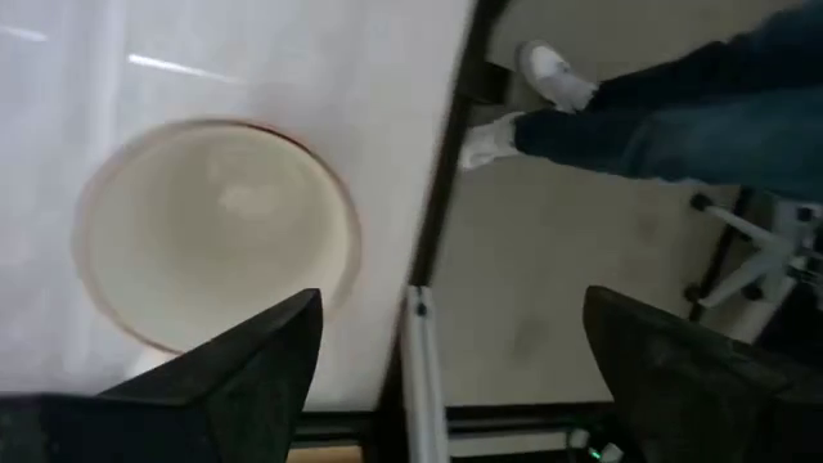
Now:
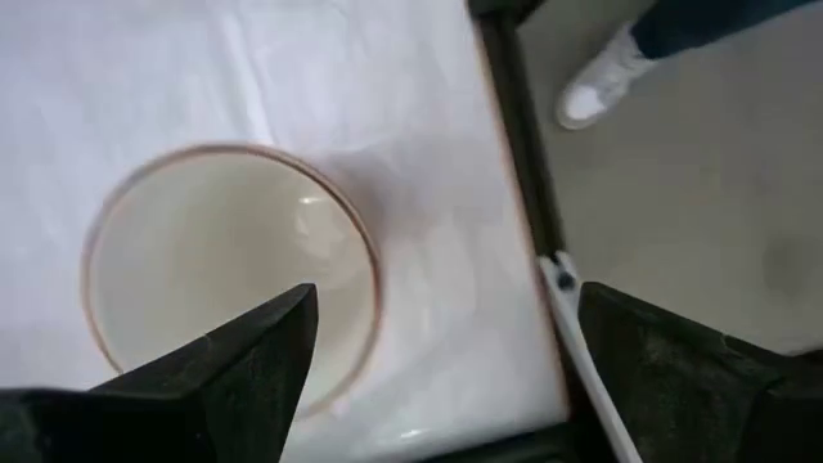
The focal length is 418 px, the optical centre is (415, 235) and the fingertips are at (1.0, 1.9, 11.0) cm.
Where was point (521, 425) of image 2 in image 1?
[340, 405]
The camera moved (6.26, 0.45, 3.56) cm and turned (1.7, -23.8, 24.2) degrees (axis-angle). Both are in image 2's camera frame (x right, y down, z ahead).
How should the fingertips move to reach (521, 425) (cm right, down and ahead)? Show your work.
Same point in image 1: (340, 405)
Lens distortion: small
Without the rotation = (340, 405) rotated by (-1.7, 23.8, -24.2) degrees = (597, 407)
Parallax in x = 597 − 521 = 76 px
Pixels from centre = 597 − 415 = 182 px
Depth = (focal length × move right − pixels from centre × move ahead) / parallax = (418 × 6.26 − 182 × 3.56) / 76 = (2616.68 − 647.92) / 76 = 1968.76 / 76 = 25.9 cm
Right of the camera = (x − centre x) × depth / focal length = (521 − 415) × 25.9 / 418 = 6.6 cm
Down from the camera = (y − centre y) × depth / focal length = (425 − 235) × 25.9 / 418 = 11.8 cm
Offset = (right, down, depth) − fingertips = (6.6, 11.8, 25.9) − (1.0, 1.9, 11.0) = (5.6, 9.9, 14.9) cm
Would closing now pinch that exact spot? no
